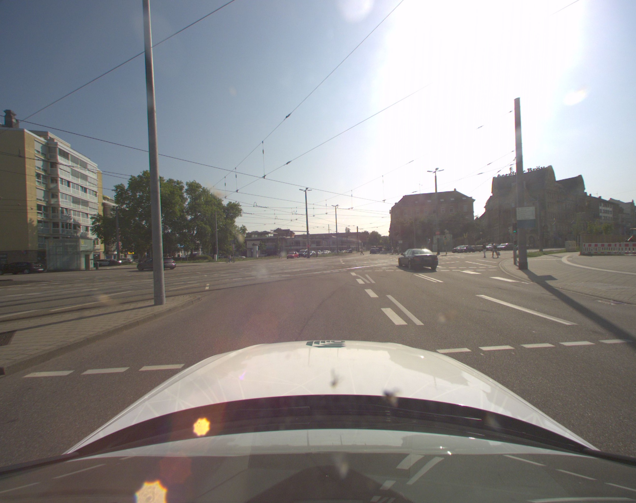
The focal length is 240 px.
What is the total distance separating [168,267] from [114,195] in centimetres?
4117

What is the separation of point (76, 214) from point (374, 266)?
61.2 m

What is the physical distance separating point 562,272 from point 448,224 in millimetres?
63367

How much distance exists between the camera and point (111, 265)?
137ft

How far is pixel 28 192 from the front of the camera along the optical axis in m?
39.1

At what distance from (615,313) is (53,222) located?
2662 inches

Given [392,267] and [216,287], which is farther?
[392,267]

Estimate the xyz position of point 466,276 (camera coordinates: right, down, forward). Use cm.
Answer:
(750, 136, 1237)

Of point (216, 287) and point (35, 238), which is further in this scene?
point (35, 238)

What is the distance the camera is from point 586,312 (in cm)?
558

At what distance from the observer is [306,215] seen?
47.8 metres

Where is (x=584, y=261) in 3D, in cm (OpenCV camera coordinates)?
(1814, 76, 1646)

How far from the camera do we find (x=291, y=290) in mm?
9447

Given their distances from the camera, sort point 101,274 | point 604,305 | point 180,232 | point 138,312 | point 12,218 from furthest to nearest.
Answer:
point 180,232
point 12,218
point 101,274
point 604,305
point 138,312

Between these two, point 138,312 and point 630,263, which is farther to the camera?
point 630,263

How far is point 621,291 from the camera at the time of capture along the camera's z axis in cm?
754

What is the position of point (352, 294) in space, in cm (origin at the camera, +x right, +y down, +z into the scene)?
(104, 151, 818)

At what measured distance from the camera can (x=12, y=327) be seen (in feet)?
16.0

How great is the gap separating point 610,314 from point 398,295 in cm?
476

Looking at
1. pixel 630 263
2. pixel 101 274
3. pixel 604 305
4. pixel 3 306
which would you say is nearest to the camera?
pixel 604 305

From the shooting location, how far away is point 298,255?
54253 millimetres

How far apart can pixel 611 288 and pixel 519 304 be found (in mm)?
4725

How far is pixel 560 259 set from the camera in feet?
64.2
